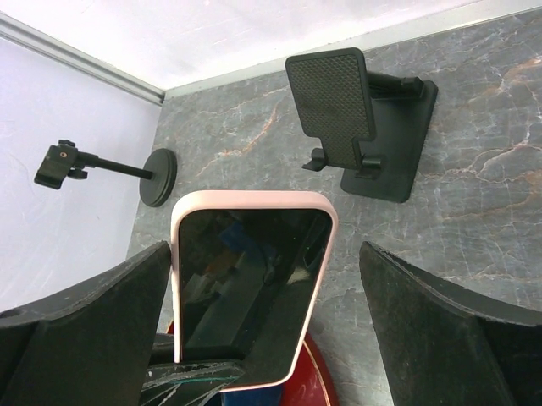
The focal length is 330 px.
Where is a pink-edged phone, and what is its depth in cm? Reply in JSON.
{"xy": [251, 249], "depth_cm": 14.9}
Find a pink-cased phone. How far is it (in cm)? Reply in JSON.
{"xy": [234, 200], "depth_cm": 13.5}
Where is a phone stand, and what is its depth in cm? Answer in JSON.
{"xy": [369, 117], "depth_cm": 23.3}
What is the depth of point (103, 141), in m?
0.678
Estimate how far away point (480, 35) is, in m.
0.282
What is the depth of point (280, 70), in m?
0.453
